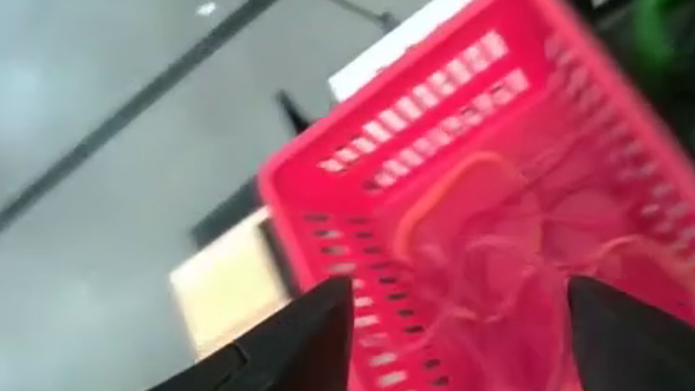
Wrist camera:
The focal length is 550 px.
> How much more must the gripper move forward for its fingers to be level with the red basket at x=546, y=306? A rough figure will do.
Close to 8 centimeters.
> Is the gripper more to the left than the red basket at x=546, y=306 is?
yes
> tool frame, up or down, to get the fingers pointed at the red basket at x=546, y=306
The gripper should go down.
